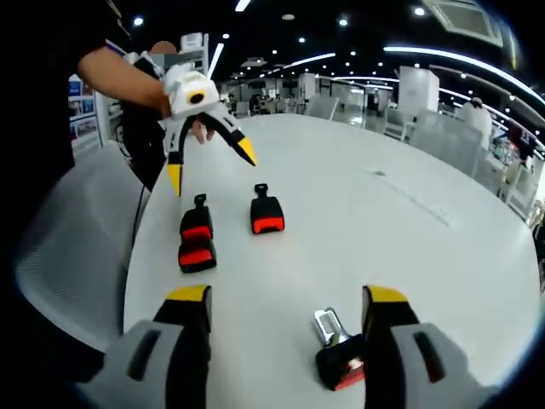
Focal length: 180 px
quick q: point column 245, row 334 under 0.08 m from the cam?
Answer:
no
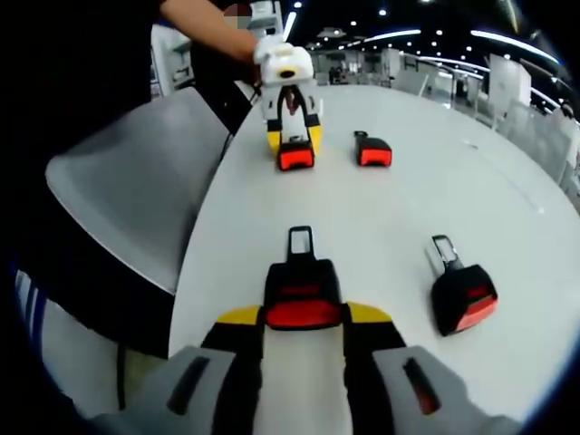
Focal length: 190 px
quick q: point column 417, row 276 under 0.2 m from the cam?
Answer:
yes
